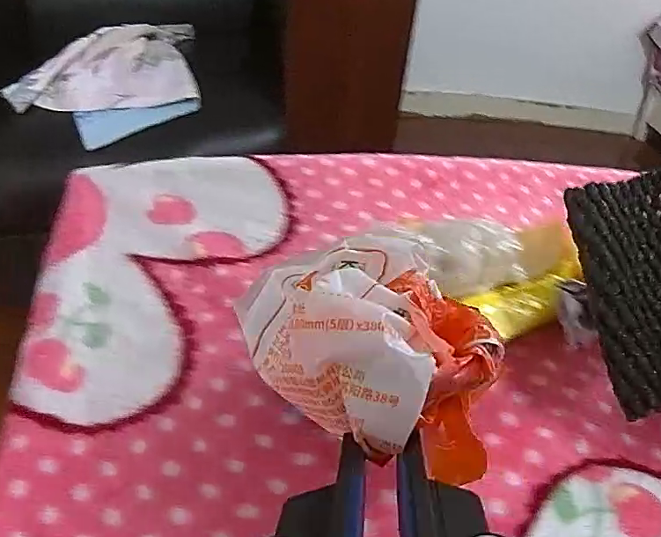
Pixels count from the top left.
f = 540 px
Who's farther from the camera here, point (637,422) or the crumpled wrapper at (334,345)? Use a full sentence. Of point (637,422) and the crumpled wrapper at (334,345), the more distant from the viewpoint is point (637,422).
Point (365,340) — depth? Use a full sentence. The depth of point (365,340) is 11.5 centimeters.
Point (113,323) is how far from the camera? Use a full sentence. The camera sees point (113,323) at a depth of 26.3 centimeters.
